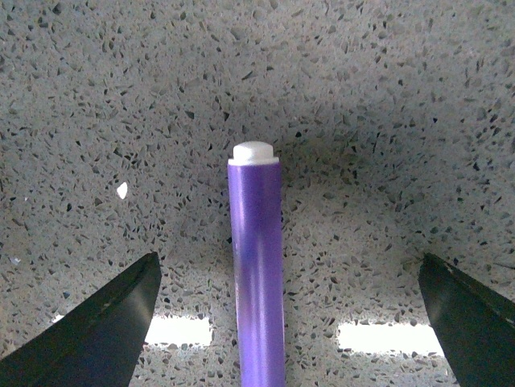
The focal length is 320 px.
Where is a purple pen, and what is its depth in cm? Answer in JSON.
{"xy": [254, 169], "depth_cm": 9.0}
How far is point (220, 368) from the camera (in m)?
0.113
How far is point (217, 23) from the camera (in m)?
0.095
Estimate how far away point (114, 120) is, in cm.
10.2
